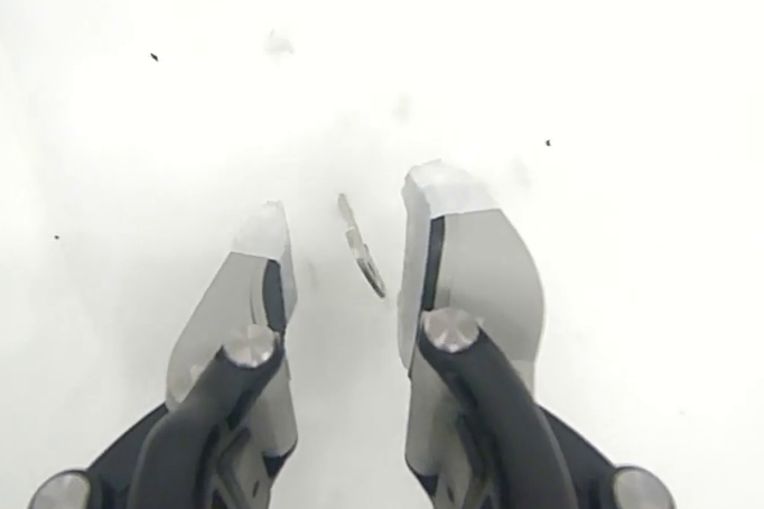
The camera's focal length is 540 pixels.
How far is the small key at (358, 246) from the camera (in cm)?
15.1
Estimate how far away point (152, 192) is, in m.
0.153
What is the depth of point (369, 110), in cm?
15.8
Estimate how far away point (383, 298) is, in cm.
15.2
